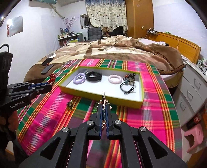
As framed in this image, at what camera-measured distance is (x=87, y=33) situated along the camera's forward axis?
2224mm

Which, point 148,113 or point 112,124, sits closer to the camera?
point 112,124

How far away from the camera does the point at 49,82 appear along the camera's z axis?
170 millimetres

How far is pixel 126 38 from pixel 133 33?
2.404ft

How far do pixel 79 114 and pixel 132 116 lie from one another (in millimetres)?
142

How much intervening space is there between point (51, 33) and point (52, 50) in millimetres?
534

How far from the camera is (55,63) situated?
0.691m

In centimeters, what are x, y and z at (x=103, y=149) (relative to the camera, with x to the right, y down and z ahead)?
(0.1, 13.2, 12.8)

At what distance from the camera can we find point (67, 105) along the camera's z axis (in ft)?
0.719

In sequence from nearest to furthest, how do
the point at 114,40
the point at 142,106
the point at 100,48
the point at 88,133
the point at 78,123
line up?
1. the point at 88,133
2. the point at 78,123
3. the point at 142,106
4. the point at 100,48
5. the point at 114,40

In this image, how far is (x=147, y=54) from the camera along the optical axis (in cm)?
77.3

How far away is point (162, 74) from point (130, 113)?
1.914ft

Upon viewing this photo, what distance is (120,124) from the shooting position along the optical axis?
0.238 feet

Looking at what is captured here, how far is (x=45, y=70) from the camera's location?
0.579 meters

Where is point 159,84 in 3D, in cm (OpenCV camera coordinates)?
(24.0, -1.1, 27.9)

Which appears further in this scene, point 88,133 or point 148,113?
point 148,113

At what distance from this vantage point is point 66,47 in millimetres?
1122

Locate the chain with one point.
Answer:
(103, 95)
